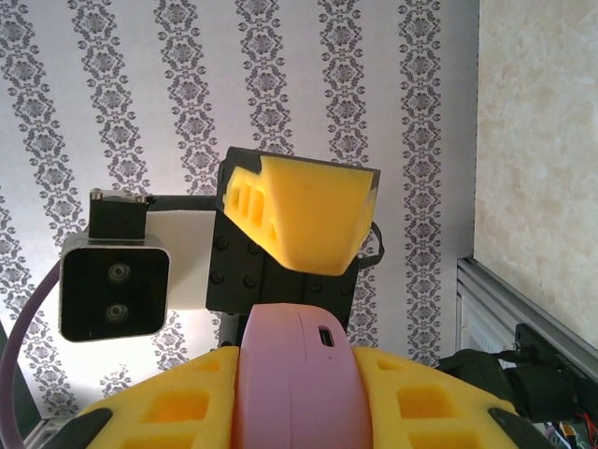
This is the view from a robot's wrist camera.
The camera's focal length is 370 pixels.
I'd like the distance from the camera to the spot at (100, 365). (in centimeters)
About 79.0 cm.
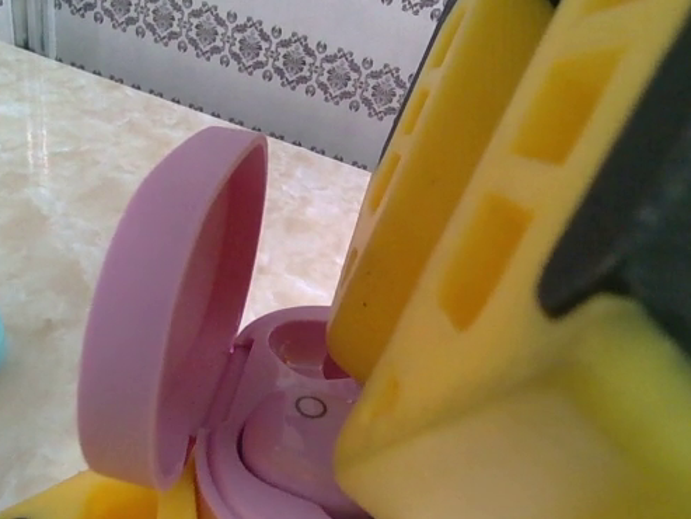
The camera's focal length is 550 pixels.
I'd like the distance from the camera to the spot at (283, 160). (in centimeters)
About 62.9 cm.
